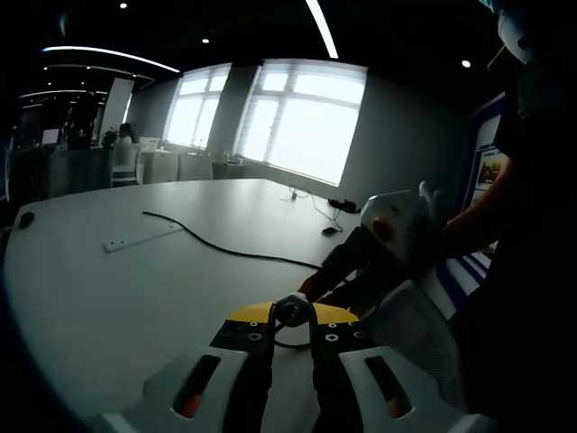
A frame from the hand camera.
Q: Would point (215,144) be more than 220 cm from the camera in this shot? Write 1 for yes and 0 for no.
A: 1
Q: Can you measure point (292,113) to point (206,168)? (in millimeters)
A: 1568 mm
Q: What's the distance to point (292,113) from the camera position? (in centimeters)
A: 259.7 cm
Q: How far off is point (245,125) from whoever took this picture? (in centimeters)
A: 295.1 cm
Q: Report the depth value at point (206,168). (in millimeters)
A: 1933 mm
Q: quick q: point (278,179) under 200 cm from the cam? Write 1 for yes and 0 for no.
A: 0
